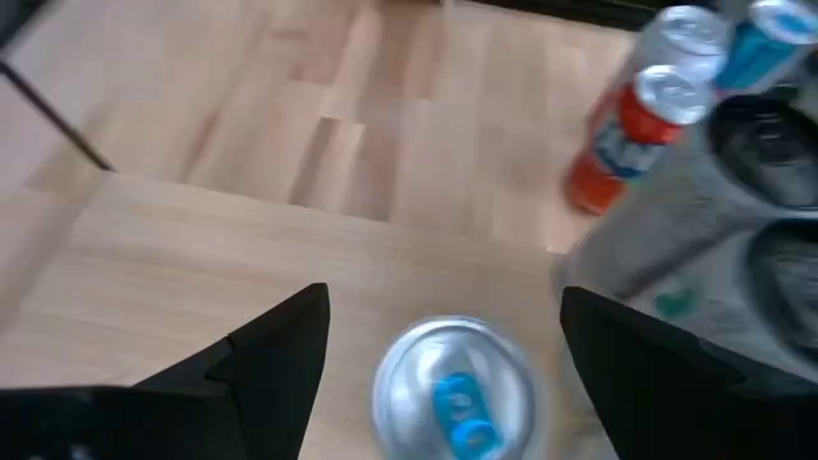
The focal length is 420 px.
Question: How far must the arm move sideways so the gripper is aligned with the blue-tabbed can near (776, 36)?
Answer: 25.2 centimeters to the right

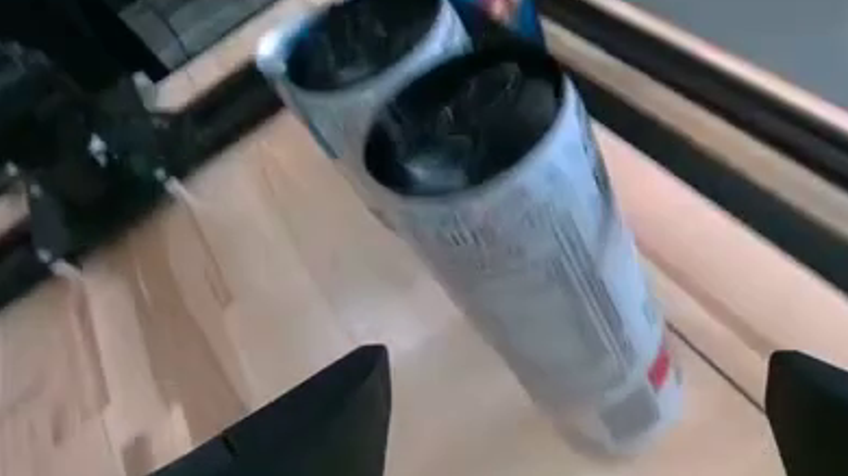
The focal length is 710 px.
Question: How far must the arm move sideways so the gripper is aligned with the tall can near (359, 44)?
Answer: 6.5 centimeters to the left

